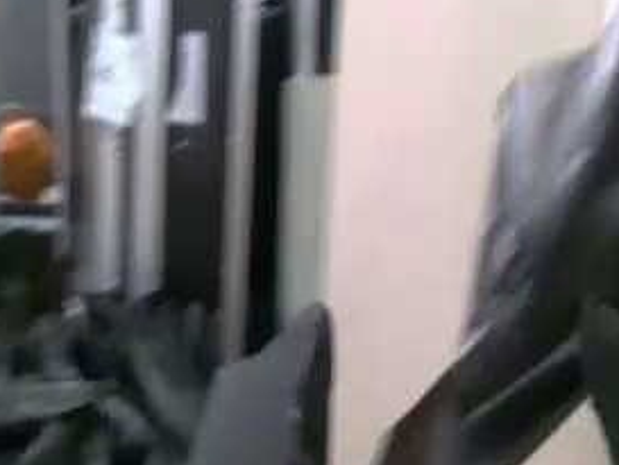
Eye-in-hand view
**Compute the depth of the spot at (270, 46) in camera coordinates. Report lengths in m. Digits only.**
1.45

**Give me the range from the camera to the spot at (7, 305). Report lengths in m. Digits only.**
1.21

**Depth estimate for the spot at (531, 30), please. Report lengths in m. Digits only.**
0.58

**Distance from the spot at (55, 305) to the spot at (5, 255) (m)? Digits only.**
0.10

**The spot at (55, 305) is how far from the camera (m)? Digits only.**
1.24

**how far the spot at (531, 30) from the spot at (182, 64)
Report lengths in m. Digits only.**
0.72

